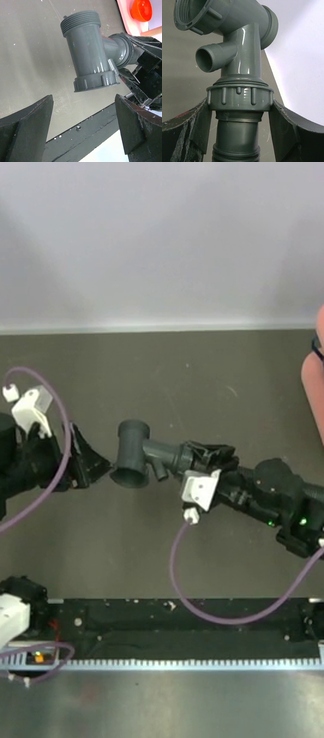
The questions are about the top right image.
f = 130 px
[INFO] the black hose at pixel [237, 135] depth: 11 cm.
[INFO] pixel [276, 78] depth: 68 cm.
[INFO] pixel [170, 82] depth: 29 cm.
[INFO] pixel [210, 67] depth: 12 cm.
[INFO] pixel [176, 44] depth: 34 cm.
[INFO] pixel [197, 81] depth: 34 cm.
